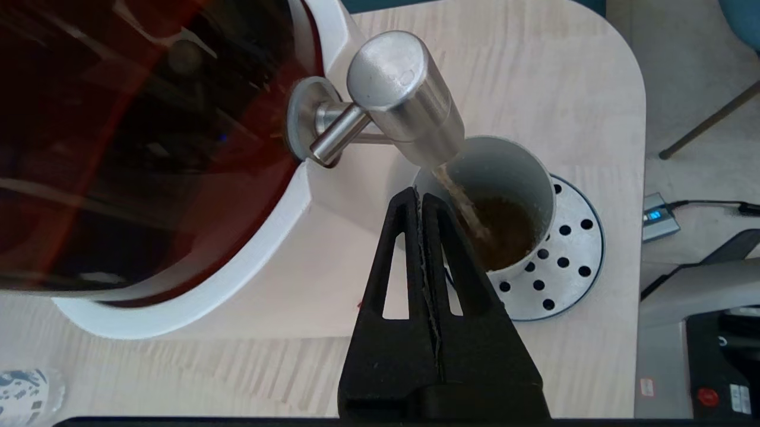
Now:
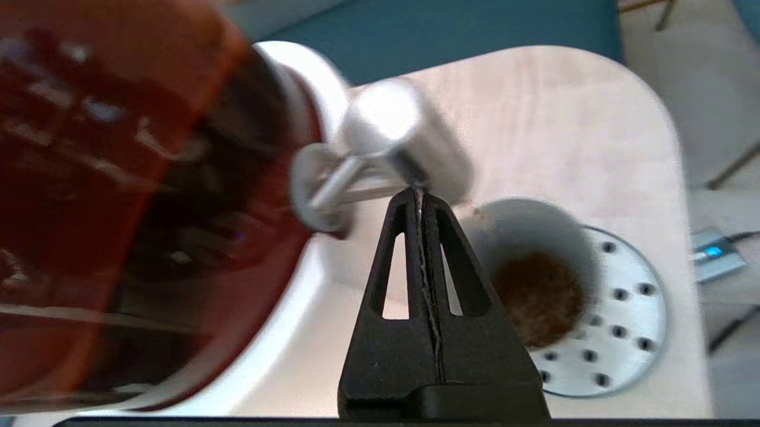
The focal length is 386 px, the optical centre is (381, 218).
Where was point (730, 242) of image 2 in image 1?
[669, 208]
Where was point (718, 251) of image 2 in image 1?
[658, 216]
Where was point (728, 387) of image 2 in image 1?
[646, 330]
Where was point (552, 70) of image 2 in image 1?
[539, 18]
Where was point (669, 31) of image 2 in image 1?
out of view
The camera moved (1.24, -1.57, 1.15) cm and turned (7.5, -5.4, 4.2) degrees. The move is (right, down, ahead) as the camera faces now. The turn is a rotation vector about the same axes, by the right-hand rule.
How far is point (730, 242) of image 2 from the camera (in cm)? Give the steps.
Same point in image 1: (669, 208)
Lens distortion: small
With the camera's turn undone = (669, 208) rotated by (-7.5, 5.4, -4.2) degrees = (731, 236)
Parallax in y = 236 - 242 = -6 px, too small to triangulate
Depth ≈ 83.3 cm
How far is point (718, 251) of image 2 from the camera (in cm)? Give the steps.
Same point in image 1: (658, 216)
Lens distortion: small
With the camera's turn undone = (658, 216) rotated by (-7.5, 5.4, -4.2) degrees = (720, 245)
Parallax in y = 245 - 251 = -6 px, too small to triangulate
Depth ≈ 82.3 cm
